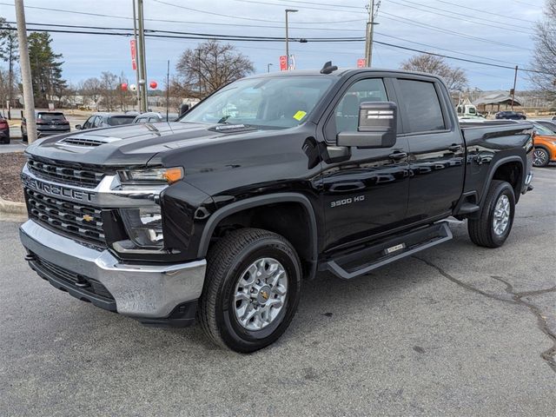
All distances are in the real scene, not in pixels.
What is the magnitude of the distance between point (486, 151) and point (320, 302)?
2705 mm

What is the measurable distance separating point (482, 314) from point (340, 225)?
1.48 metres

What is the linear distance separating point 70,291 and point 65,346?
557 mm

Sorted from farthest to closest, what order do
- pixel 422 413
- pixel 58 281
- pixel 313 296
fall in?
pixel 313 296
pixel 58 281
pixel 422 413

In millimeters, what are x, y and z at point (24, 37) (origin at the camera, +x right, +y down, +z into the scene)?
(-6040, -4071, 11758)

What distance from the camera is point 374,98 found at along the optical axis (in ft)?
14.2

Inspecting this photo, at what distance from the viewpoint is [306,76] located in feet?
14.0

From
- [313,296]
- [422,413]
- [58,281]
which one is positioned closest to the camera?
[422,413]

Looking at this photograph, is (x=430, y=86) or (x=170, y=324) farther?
(x=430, y=86)

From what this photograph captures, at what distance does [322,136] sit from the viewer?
3.65 m

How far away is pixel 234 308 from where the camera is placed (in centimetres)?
322

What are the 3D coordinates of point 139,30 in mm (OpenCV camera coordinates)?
(-5810, -7449, 20672)

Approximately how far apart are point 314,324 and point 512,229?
458 cm

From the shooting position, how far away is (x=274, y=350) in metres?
3.49

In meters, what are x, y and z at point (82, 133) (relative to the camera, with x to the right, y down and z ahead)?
(-1.44, -0.55, 3.62)

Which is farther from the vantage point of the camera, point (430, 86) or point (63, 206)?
point (430, 86)

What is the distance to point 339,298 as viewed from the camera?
4.46 meters

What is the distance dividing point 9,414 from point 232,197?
174cm

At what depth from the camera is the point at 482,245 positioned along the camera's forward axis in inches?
238

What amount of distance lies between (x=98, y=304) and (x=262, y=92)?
229 centimetres

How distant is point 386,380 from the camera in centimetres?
310

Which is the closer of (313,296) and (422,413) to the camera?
(422,413)

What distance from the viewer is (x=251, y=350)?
340 cm
